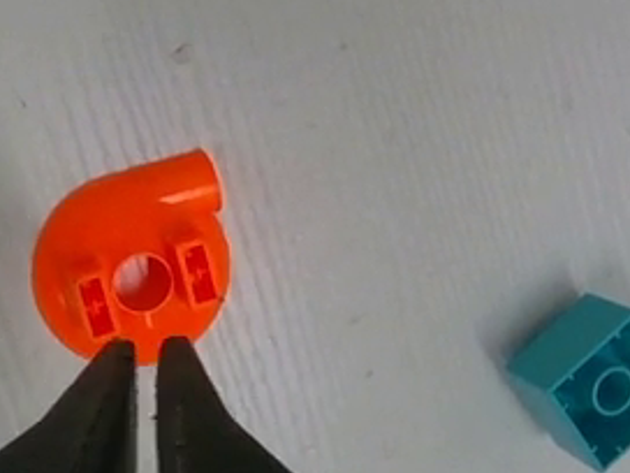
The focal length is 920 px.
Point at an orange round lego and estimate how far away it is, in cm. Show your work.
Location: (133, 260)
Endpoints: (36, 294), (226, 242)
Apparent size = √((226 − 36)² + (294 − 242)²) = 197 px
Actual size ≈ 4.6 cm
Distance = focal length × actual size ÷ apparent size = 920 × 4.6 ÷ 197 = 21.5 cm
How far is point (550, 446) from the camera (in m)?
0.26
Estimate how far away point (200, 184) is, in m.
0.21
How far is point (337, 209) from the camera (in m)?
0.23
